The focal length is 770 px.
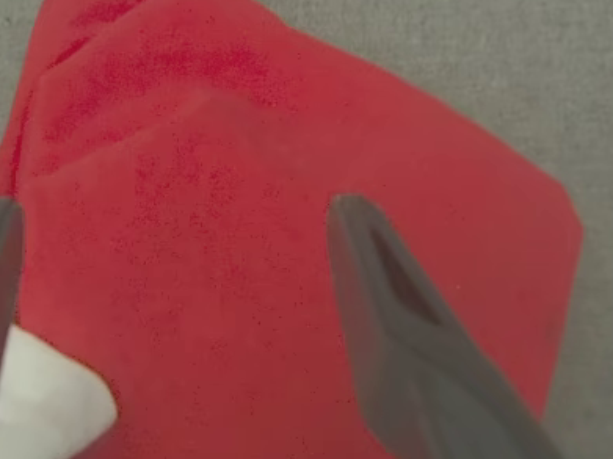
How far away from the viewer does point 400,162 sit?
19.4cm

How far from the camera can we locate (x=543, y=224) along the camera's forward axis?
195 millimetres

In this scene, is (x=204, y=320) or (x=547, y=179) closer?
(x=204, y=320)

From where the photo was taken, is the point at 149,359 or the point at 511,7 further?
the point at 511,7

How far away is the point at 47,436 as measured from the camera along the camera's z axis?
0.128 m

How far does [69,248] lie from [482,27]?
0.519 feet

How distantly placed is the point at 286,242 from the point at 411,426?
0.091 metres

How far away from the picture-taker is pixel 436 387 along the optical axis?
7.8cm

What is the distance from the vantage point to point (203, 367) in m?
0.152

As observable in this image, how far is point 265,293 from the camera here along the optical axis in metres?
0.161

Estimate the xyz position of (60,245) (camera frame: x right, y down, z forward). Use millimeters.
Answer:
(-51, 3, 156)

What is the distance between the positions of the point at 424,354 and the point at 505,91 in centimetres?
17.4

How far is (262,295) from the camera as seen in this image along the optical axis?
16.1 centimetres

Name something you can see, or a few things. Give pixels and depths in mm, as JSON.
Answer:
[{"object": "garment", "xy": [212, 285], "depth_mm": 159}]

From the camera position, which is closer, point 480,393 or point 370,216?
point 480,393

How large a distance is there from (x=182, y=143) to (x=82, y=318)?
4.7 centimetres

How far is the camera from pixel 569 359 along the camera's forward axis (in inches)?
8.01

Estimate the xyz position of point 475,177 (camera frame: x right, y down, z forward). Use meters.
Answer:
(0.041, -0.013, 0.197)
